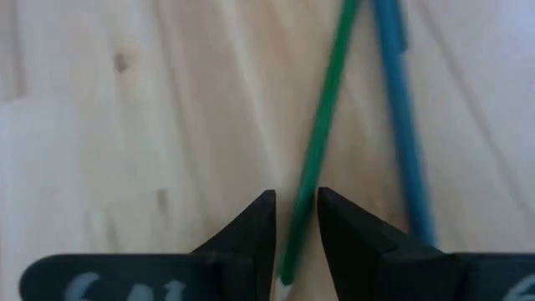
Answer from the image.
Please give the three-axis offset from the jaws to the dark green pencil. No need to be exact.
0.01 m right, 0.02 m up, 0.01 m forward
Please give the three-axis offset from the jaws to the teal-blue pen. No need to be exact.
0.04 m right, 0.03 m up, 0.02 m forward
